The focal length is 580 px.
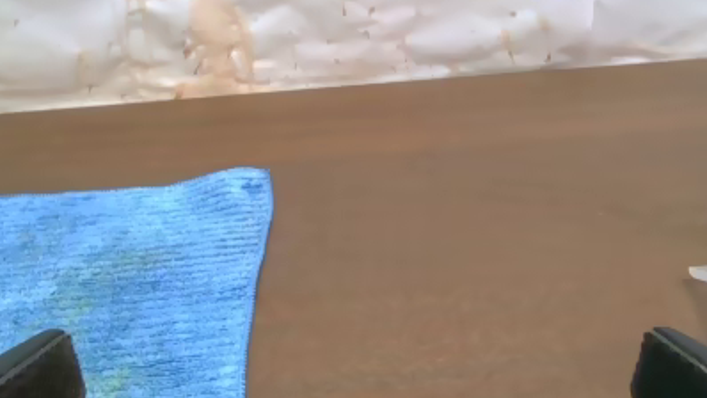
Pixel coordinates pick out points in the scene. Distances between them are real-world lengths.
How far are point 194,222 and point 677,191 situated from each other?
1.144 feet

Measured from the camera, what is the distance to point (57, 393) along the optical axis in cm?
9.6

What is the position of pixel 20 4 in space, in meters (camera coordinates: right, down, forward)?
(-0.337, -0.197, 0.561)

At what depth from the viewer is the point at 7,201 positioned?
451 mm

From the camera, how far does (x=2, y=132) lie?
574 mm

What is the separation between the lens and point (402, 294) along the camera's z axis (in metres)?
0.348

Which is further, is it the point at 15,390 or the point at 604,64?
the point at 604,64

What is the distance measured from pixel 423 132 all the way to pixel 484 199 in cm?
11.5

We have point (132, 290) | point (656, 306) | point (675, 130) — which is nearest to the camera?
point (656, 306)

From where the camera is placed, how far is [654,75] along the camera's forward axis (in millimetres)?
581

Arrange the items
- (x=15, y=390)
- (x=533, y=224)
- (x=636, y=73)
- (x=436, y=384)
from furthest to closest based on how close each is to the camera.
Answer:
(x=636, y=73) → (x=533, y=224) → (x=436, y=384) → (x=15, y=390)

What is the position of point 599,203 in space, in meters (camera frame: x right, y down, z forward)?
(0.174, 0.003, 0.412)

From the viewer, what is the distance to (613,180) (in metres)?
0.434

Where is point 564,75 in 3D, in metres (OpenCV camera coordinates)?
(0.220, -0.129, 0.596)

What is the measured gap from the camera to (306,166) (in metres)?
0.480

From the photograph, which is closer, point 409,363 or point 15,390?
point 15,390

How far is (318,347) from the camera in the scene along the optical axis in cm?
31.9

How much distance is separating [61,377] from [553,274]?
0.309 metres

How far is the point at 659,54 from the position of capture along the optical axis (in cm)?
61.0

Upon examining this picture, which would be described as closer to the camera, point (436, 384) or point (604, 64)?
point (436, 384)

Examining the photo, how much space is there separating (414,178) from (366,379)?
192 millimetres

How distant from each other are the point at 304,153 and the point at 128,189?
0.478 ft

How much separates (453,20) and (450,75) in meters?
0.059
